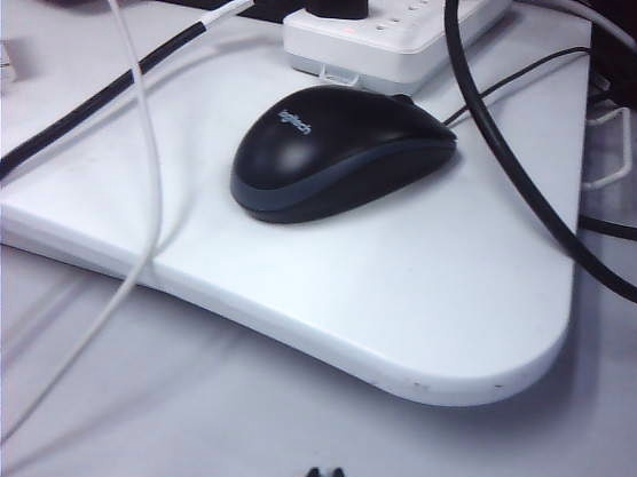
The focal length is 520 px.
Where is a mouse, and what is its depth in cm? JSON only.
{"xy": [339, 149], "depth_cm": 20.7}
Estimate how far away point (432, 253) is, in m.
0.21
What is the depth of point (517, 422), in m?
0.22
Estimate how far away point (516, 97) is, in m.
0.31
